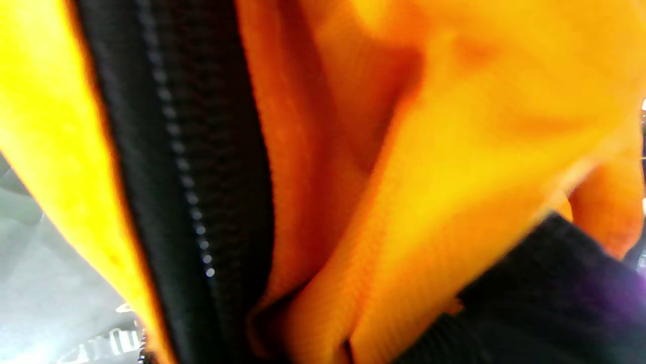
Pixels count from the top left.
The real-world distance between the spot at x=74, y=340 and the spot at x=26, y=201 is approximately 271 mm.
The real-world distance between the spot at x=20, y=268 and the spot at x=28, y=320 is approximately 94 mm.
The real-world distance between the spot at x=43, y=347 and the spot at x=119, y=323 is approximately 111 mm.
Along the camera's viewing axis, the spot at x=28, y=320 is 447 mm out.
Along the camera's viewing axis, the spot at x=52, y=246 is 451 mm out.
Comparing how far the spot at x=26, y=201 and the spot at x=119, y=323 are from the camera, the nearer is the spot at x=26, y=201.
